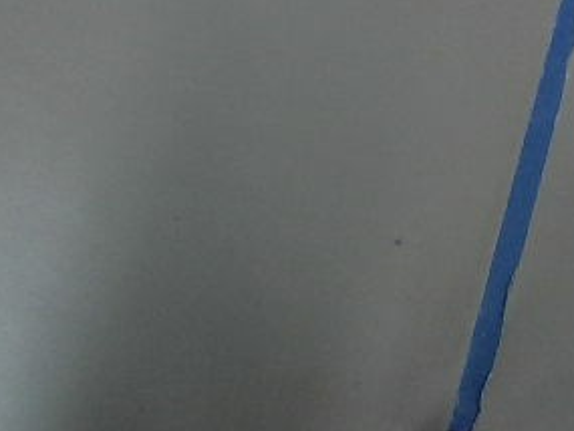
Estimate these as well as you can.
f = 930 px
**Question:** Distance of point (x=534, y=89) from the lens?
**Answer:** 33.2 centimetres.

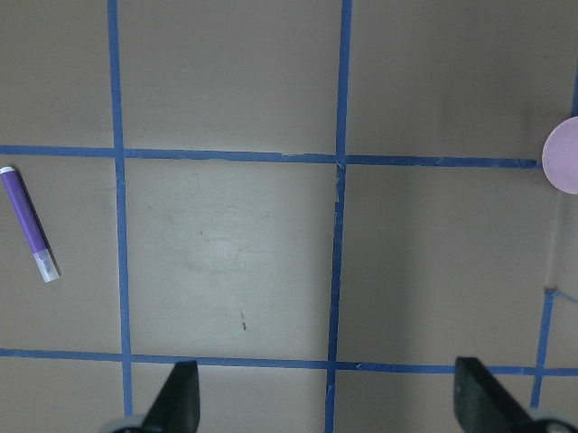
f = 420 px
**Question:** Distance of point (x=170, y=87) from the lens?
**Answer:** 44.2 centimetres.

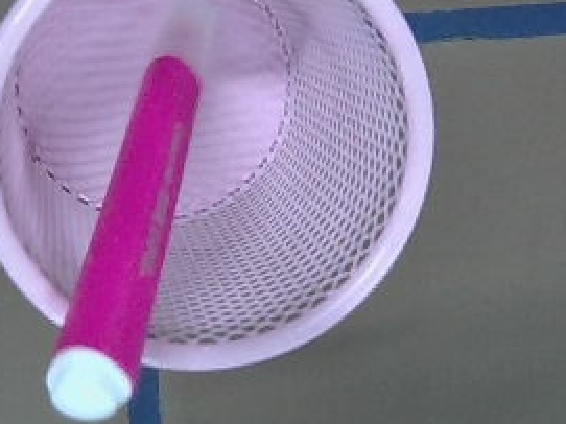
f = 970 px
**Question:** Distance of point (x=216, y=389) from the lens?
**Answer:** 30.4 centimetres.

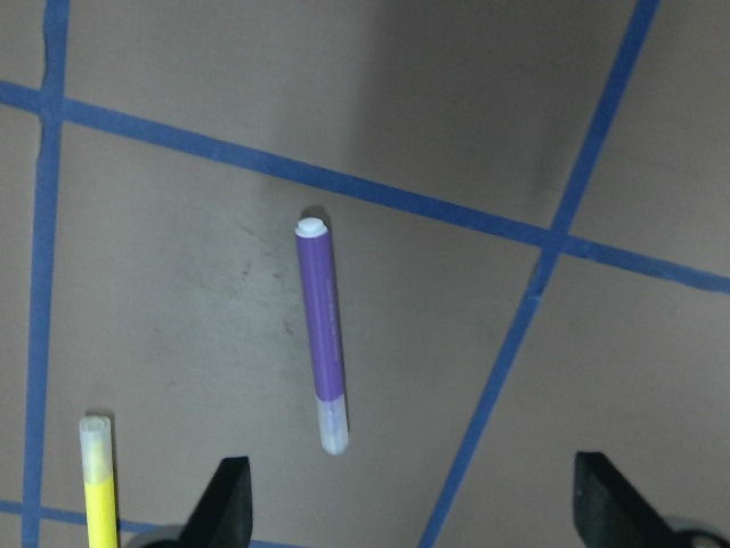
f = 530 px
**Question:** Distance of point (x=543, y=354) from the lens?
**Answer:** 27.6 centimetres.

